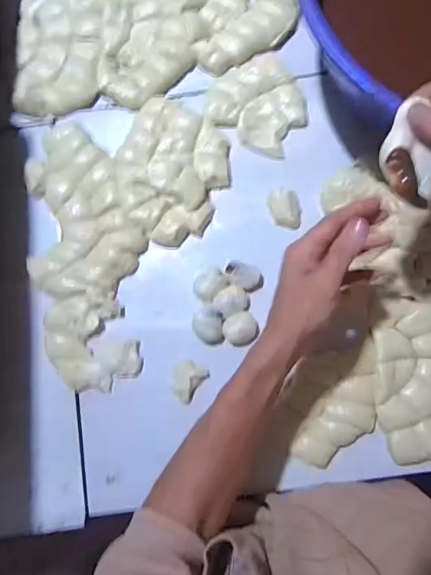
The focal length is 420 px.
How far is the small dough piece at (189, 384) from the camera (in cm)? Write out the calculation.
Opposite edges: (204, 367), (179, 402)
Actual size ≈ 5.0 cm
Size in the image = √((204 − 179)² + (402 − 367)²) = 43 px
Depth = focal length × actual size ÷ size in the image = 420 × 5.0 ÷ 43 = 48.8 cm
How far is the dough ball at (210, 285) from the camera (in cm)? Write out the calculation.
Opposite edges: (222, 271), (196, 297)
Actual size ≈ 4.4 cm
Size in the image = √((222 − 196)² + (297 − 271)²) = 37 px
Depth = focal length × actual size ÷ size in the image = 420 × 4.4 ÷ 37 = 49.9 cm
